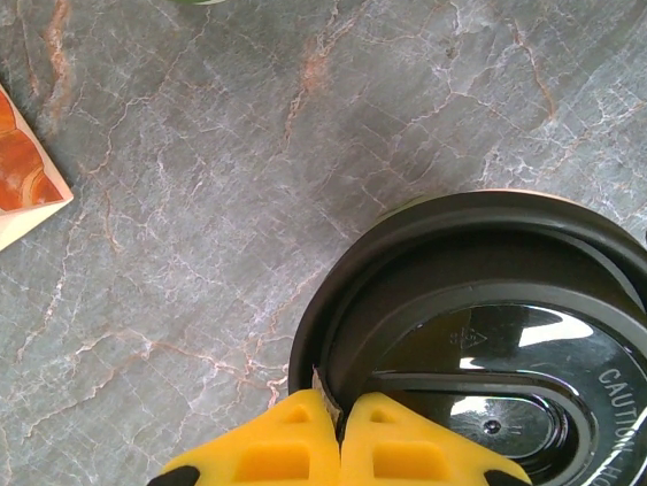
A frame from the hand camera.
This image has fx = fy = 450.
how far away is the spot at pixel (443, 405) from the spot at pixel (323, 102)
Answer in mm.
Best guess: 140 millimeters.
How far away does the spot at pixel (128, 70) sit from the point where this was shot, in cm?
20.0 centimeters, roughly.
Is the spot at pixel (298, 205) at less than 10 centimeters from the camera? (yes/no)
no
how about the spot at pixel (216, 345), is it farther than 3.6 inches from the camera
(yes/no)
yes
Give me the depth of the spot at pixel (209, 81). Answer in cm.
It's 19.8 centimeters away.
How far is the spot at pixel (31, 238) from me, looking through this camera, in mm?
Approximately 224 millimeters.
